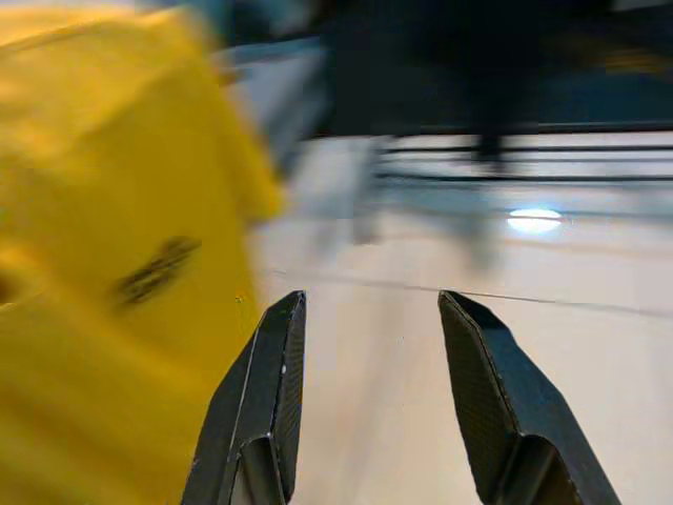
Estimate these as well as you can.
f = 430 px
(1) What depth would a depth sensor at the camera report for the spot at pixel (503, 428)?
[A] 3.3 cm [B] 14.6 cm [C] 6.9 cm [D] 30.7 cm
Solution: C
(2) I'd like the distance from the camera to the spot at pixel (491, 473).
[A] 7.4 cm [B] 13.5 cm [C] 4.1 cm
Solution: A
(3) How long would a straight line from the spot at pixel (515, 433) to the spot at pixel (272, 426) be?
[A] 3.8 cm [B] 5.5 cm
Solution: A
